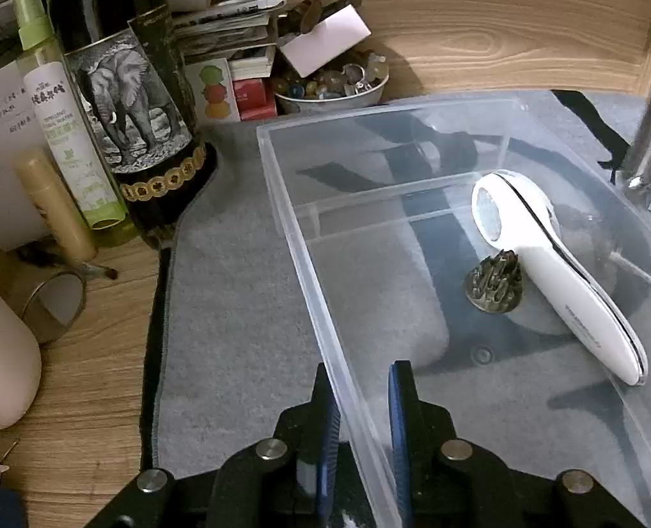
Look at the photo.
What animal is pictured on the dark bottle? An elephant.
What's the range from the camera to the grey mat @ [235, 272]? approx. 23.7 cm
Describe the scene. A clear plastic container sits on a grey cloth over a wooden surface, holding a white handheld device and a small dark metallic object with a bumpy top. Bottles, a bowl of small items and other clutter are gathered toward the left and back. Black gripper fingers reach in from the bottom edge.
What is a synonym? A synonym is a word that means the same or nearly the same as another word.
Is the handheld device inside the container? Yes, it's lying in the container.
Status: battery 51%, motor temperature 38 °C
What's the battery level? 51%
